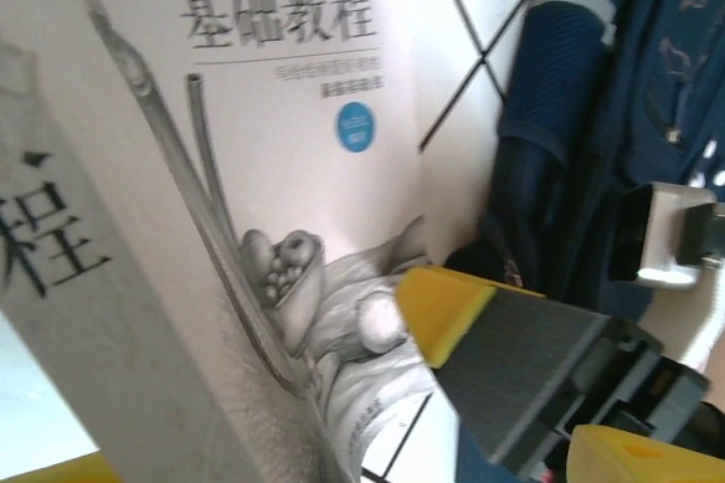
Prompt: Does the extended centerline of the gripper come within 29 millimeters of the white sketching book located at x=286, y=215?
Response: No.

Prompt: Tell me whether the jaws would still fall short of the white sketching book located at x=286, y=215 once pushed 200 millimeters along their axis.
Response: No.

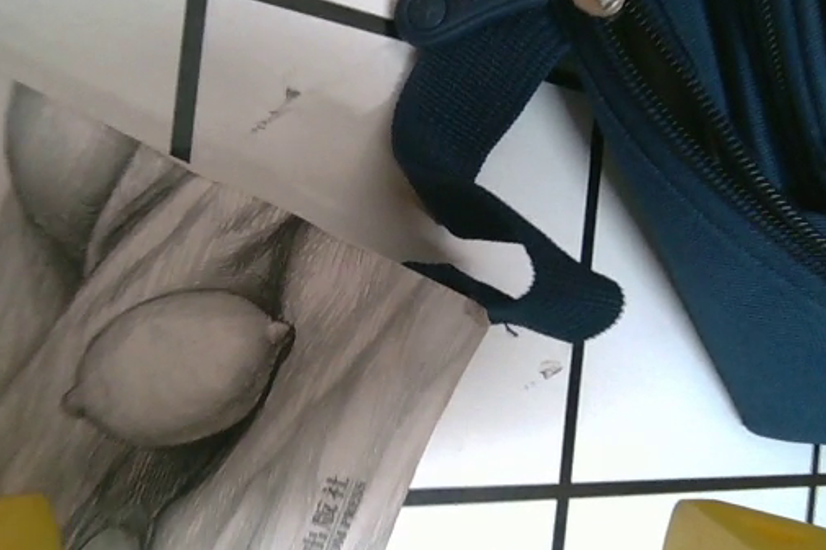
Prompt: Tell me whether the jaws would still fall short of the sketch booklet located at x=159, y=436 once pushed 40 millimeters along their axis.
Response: No.

